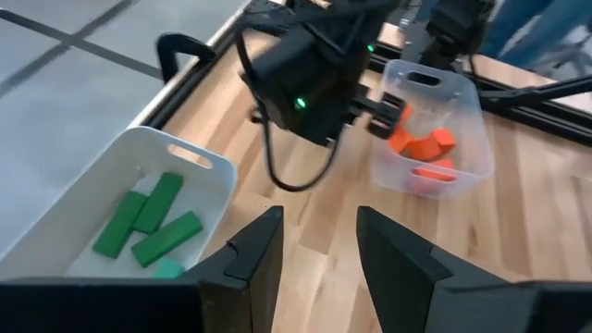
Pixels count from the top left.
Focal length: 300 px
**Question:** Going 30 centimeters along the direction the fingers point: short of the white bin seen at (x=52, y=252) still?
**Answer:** no

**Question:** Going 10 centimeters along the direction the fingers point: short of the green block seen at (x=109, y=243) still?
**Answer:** yes

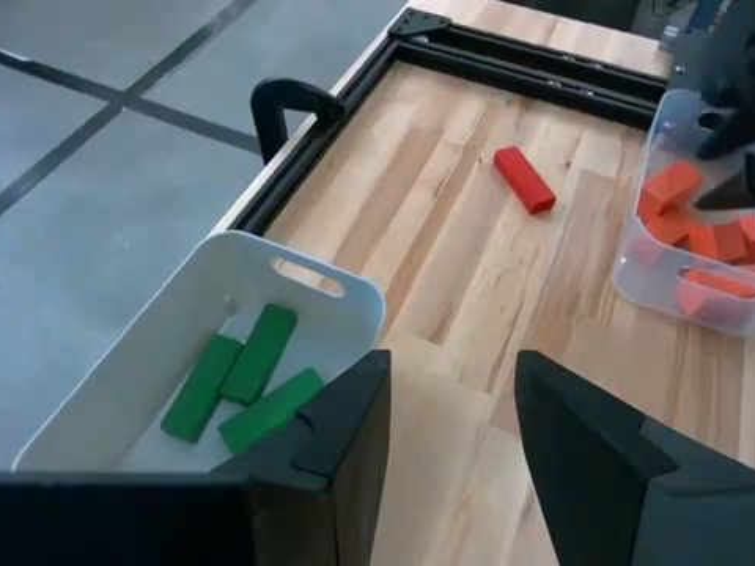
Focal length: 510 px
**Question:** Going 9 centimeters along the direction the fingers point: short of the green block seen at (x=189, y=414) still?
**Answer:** yes

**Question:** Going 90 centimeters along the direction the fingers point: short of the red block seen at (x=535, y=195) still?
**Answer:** no

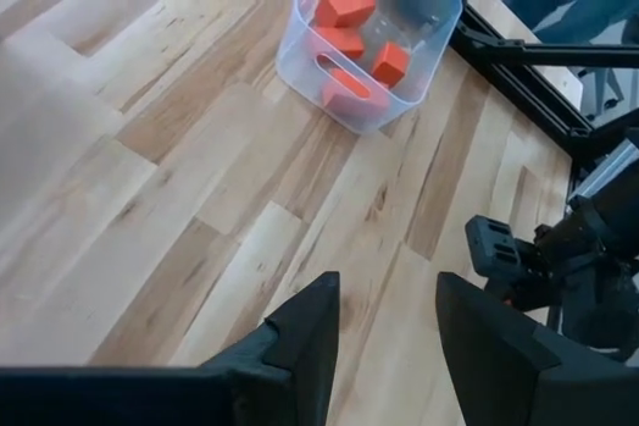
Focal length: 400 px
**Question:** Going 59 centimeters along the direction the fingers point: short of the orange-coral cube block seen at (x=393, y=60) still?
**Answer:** no

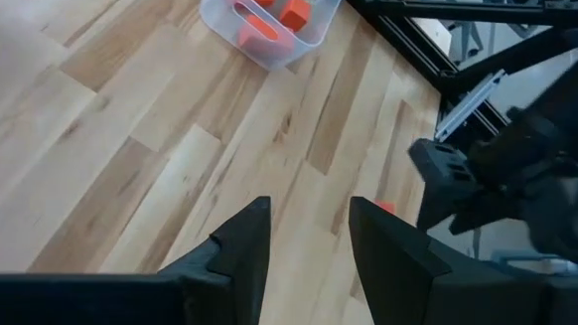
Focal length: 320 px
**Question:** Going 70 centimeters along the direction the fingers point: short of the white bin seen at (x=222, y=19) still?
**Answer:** no

